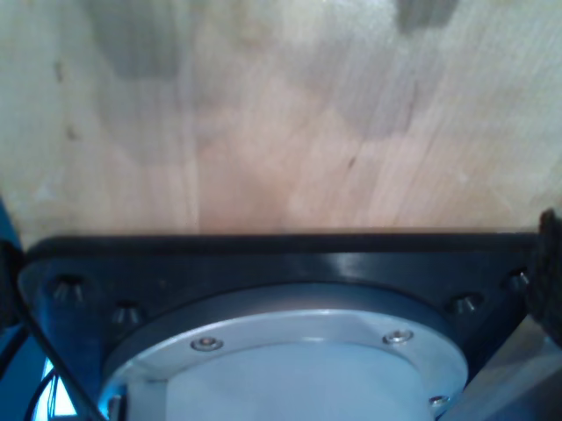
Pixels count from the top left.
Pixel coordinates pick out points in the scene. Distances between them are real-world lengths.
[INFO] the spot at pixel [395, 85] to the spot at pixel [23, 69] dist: 68 mm
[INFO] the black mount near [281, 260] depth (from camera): 134 mm
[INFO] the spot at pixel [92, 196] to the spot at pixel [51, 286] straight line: 29 mm
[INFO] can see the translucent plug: no
